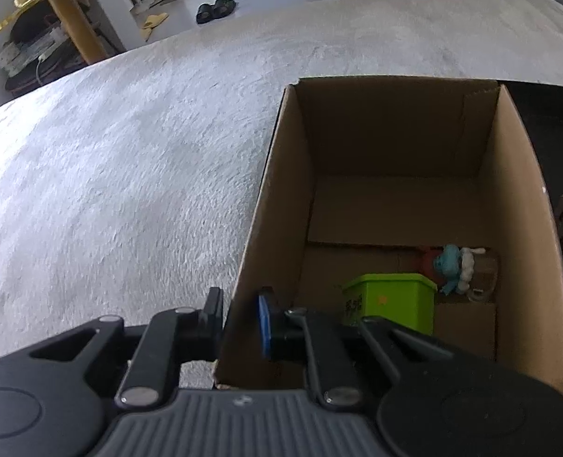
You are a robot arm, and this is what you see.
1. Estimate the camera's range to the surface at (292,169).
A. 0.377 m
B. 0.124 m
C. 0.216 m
C.
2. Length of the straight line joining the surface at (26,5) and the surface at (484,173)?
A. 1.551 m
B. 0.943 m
B.
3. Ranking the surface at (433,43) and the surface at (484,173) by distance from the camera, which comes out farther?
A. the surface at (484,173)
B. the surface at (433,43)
B.
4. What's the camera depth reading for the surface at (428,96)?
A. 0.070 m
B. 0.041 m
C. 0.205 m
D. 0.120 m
C.
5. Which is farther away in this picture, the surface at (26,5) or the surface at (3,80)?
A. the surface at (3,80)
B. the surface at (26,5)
A.
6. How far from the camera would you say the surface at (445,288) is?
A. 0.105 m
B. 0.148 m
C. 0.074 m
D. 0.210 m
D.
